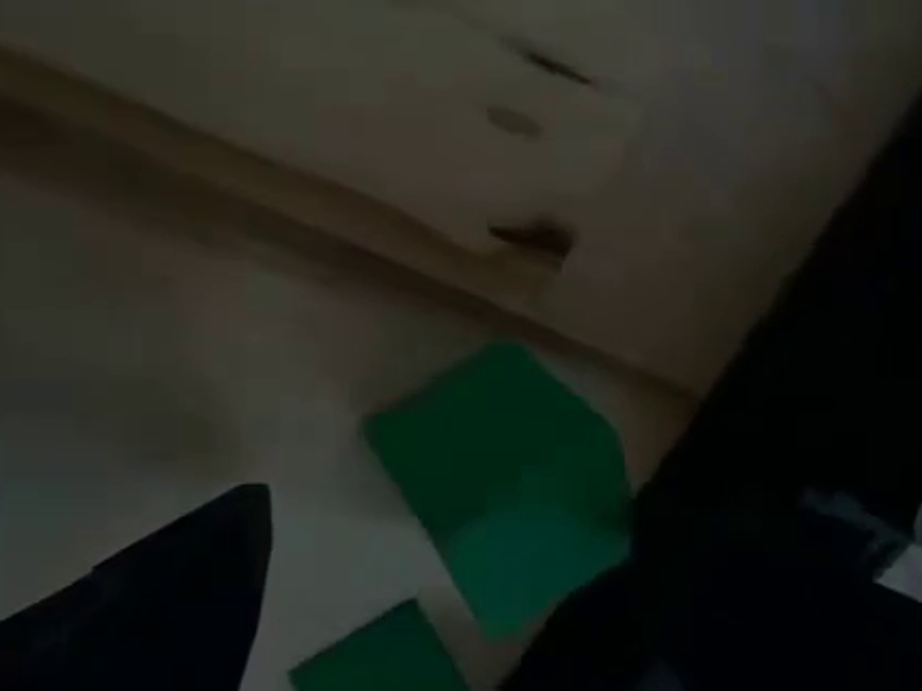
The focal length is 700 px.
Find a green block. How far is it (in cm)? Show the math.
Location: (496, 448)
Edges: (450, 369), (582, 584)
Span in pixels = sqrt((582 - 450)**2 + (584 - 369)**2) = 252 px
Actual span ~ 4.0 cm
Depth = focal length * actual span / span in pixels = 700 * 4.0 / 252 = 11.1 cm
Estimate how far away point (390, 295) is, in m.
0.11
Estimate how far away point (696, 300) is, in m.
0.13
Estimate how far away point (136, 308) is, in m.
0.10
